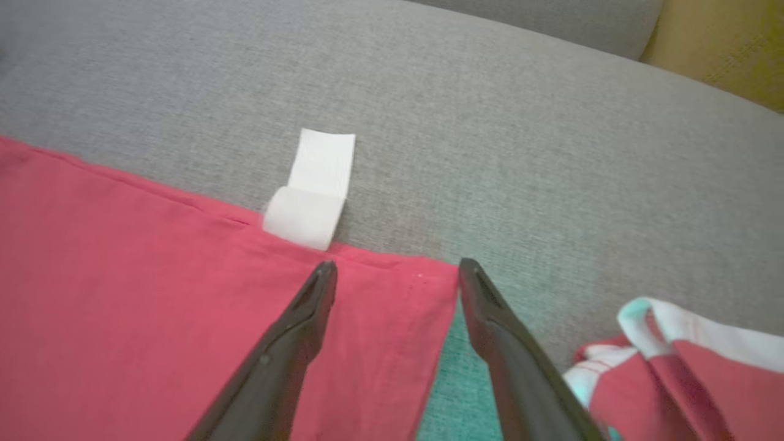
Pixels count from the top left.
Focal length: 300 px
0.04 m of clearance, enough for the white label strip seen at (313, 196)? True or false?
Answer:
True
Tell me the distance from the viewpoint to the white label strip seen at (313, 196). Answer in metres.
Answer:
0.13 m.
